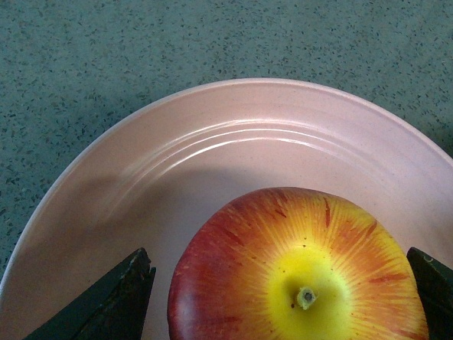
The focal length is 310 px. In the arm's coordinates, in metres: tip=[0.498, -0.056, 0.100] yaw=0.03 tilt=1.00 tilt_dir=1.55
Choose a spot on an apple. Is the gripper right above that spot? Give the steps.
Apple: at (306, 284)
Going straight down, the gripper lands at: (271, 252)
Error right in the picture ≈ 0.003 m
Error up in the picture ≈ -0.015 m
Picture right, in the arm's axes = (cos(yaw), sin(yaw)) = (cos(0.03), sin(0.03)) = (1.000, 0.030)
Picture up, in the arm's axes = (-sin(yaw), cos(yaw)) = (-0.030, 1.000)
Move = error right × picture right + error up × picture up = 0.003 × (1.000, 0.030) + (-0.015) × (-0.030, 1.000) = (0.003, -0.015) m
New position = tip + move = (0.498, -0.056) + (0.003, -0.015) = (0.501, -0.071) m
Distance to move = √(0.003² + (-0.015)²) = 0.015 m
Lined up (within 0.02 m)? 0.015 < 0.02, so yes
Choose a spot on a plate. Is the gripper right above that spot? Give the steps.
Plate: at (230, 146)
Going straight down, the gripper lands at: (271, 252)
Error right in the picture ≈ -0.014 m
Error up in the picture ≈ 0.057 m
Picture right, in the arm's axes = (cos(yaw), sin(yaw)) = (cos(0.03), sin(0.03)) = (1.000, 0.030)
Picture up, in the arm's axes = (-sin(yaw), cos(yaw)) = (-0.030, 1.000)
Move = error right × picture right + error up × picture up = -0.014 × (1.000, 0.030) + 0.057 × (-0.030, 1.000) = (-0.016, 0.057) m
New position = tip + move = (0.498, -0.056) + (-0.016, 0.057) = (0.482, 0.001) m
Distance to move = √((-0.016)² + 0.057²) = 0.059 m
Lined up (within 0.02 m)? 0.059 ≥ 0.02, so no
